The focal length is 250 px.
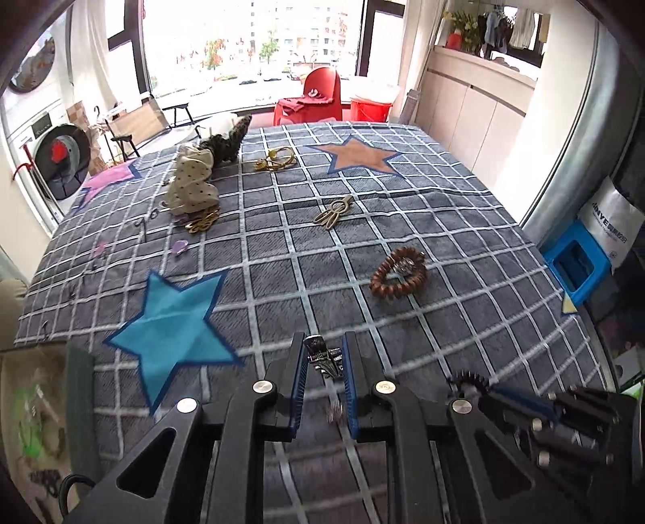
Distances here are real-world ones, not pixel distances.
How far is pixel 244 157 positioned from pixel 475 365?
391mm

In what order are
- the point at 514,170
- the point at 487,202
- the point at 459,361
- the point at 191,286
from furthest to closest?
the point at 514,170
the point at 487,202
the point at 191,286
the point at 459,361

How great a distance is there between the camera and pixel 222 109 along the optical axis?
1.558 metres

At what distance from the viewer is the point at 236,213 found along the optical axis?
0.830 ft

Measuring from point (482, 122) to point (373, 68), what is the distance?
1013 millimetres

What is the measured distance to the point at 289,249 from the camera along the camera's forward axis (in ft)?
0.732

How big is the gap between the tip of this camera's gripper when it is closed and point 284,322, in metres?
0.060

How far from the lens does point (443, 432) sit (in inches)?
2.43

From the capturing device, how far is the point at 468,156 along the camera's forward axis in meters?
1.330

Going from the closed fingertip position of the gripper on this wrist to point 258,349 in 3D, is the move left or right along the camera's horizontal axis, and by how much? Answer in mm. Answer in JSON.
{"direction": "left", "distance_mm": 47}

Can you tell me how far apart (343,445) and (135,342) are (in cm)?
18.0

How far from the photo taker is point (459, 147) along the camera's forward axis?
1375 millimetres

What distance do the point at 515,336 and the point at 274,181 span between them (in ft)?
1.047

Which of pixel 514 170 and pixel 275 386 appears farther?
pixel 514 170

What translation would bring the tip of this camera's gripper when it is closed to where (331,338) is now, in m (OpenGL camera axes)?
(0.005, -0.011, -0.046)

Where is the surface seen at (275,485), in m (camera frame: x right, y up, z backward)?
(-0.031, -0.130, -0.112)

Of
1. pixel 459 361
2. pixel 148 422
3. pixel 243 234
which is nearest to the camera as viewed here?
pixel 148 422

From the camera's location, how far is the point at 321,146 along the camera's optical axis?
1.193ft

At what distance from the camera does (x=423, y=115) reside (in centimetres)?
161.3

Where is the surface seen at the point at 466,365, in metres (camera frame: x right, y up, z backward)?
(0.112, -0.071, -0.165)

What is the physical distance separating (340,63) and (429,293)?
84.12 inches

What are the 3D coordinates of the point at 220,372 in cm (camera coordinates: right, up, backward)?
(-7.3, -6.8, -15.5)

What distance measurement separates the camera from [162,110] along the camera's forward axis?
3.665 feet

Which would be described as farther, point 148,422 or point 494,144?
point 494,144

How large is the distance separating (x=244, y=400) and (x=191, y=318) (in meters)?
0.132

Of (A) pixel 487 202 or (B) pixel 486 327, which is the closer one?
(B) pixel 486 327

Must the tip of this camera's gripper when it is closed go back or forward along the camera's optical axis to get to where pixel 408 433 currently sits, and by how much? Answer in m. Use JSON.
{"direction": "back", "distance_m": 0.073}
